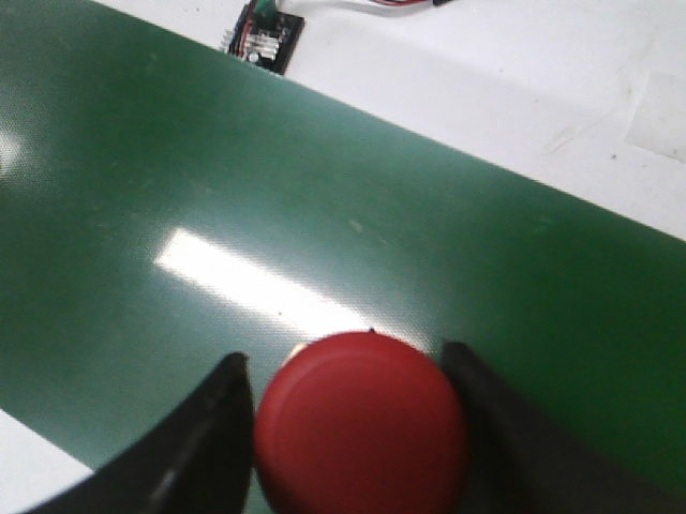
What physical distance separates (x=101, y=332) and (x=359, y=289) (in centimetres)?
9.0

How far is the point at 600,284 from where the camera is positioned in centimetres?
16.4

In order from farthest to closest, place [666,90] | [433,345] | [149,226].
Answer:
[666,90]
[149,226]
[433,345]

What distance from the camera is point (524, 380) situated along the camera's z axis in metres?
0.16

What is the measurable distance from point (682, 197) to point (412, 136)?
0.453 feet

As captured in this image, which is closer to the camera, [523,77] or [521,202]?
[521,202]

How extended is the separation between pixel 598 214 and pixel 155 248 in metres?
0.15

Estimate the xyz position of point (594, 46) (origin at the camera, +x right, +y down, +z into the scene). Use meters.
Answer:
(0.126, -0.098, 0.264)

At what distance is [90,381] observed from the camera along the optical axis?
0.582ft

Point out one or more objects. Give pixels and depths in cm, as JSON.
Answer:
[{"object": "round red domed button cap", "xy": [363, 427], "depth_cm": 9.2}]

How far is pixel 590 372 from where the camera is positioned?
0.520 ft

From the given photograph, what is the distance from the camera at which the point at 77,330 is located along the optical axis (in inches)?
7.20

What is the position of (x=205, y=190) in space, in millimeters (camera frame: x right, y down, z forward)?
(-48, -20, 190)

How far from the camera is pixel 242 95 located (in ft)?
0.65

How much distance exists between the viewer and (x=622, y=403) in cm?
15.5

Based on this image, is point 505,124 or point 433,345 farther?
point 505,124

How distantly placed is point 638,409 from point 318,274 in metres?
0.10

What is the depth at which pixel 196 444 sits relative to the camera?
0.08m
